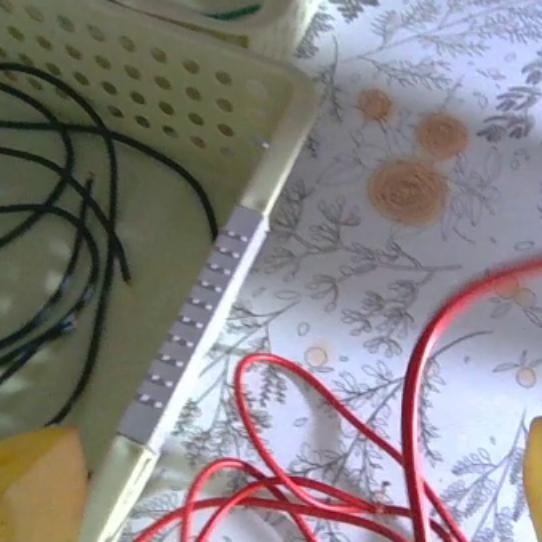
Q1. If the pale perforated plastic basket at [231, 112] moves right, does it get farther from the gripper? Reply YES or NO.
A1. NO

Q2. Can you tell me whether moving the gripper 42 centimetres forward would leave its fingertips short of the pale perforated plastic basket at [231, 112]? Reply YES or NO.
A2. NO

